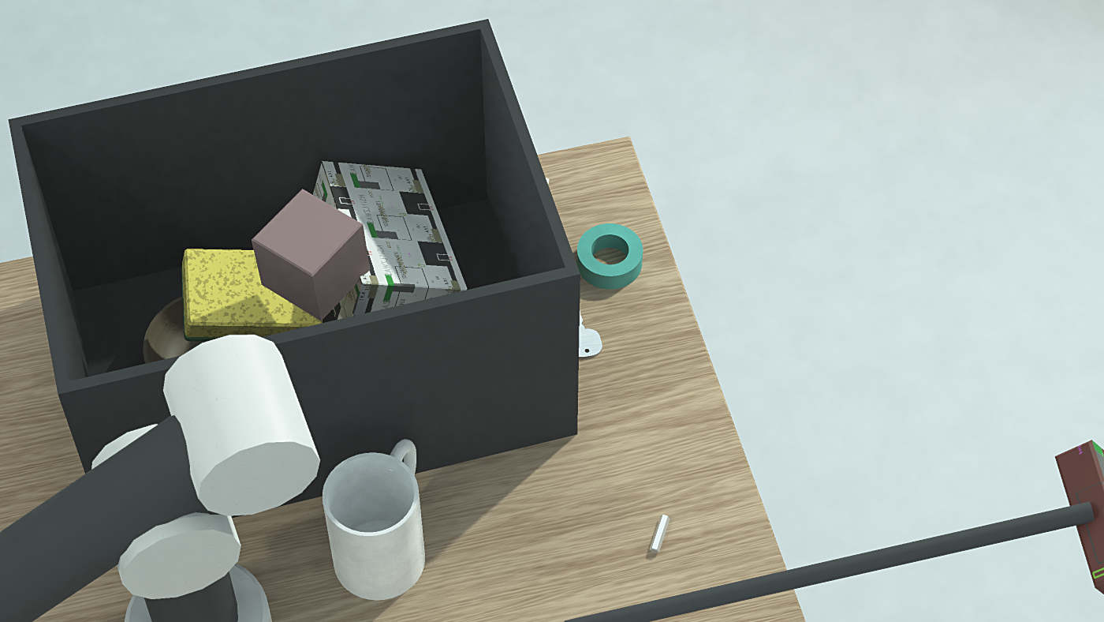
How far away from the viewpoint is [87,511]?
1.426 m

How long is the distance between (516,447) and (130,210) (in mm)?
371

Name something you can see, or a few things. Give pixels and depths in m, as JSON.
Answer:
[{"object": "block", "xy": [311, 254], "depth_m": 1.605}]

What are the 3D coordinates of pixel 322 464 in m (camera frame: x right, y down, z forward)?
(-0.178, 0.119, 1.677)

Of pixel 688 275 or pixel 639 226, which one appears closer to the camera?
pixel 639 226

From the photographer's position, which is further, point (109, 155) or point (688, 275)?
point (688, 275)

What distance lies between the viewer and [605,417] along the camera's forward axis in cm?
175.6

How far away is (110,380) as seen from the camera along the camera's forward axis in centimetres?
151.4

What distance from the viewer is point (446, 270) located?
1.700 metres

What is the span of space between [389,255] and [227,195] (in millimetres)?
173

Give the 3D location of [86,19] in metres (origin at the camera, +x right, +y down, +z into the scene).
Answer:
(-0.656, -0.411, 3.042)

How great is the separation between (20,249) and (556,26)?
79.9 cm

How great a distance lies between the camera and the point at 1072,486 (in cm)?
129.0

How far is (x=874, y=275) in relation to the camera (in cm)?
278.5

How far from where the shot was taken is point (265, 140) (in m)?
1.740

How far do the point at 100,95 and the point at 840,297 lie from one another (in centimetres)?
104.6

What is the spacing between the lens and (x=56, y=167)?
1697 mm

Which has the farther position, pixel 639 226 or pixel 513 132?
pixel 639 226
